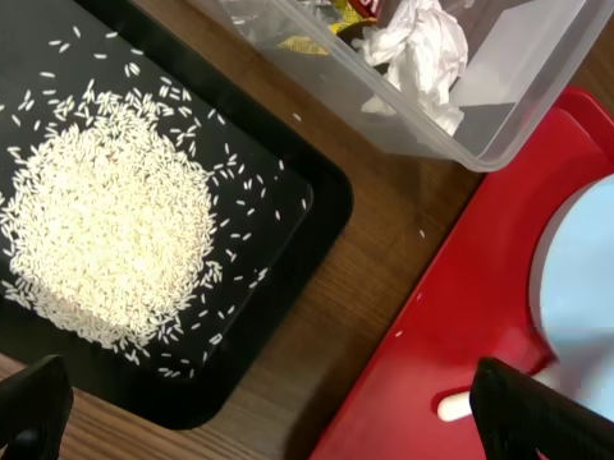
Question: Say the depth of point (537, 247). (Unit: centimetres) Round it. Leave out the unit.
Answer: 37

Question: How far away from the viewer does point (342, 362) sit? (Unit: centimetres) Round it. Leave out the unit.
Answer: 32

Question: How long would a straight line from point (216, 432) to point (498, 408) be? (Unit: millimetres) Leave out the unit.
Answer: 254

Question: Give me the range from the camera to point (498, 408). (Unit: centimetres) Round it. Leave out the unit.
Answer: 9

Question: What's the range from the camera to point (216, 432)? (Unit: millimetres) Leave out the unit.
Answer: 293

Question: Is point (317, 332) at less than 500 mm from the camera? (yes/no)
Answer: Yes

